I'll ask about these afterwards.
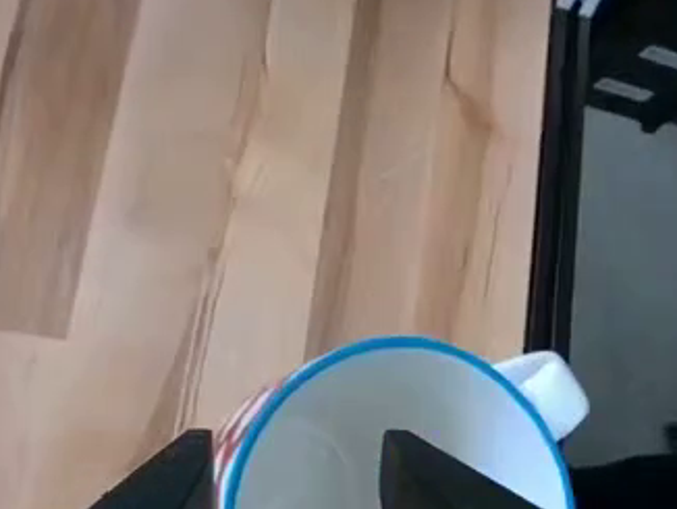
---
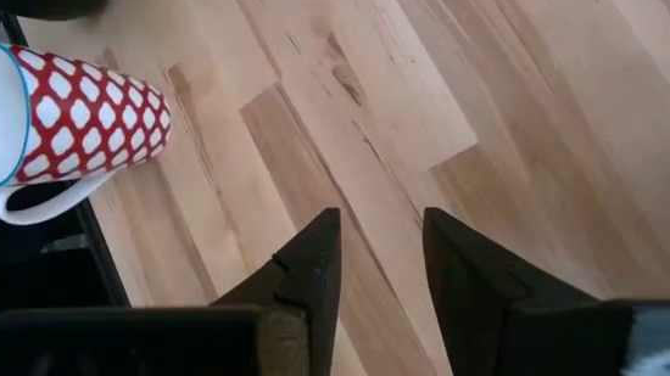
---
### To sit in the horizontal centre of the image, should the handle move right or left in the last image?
right

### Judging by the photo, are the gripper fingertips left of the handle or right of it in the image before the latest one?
left

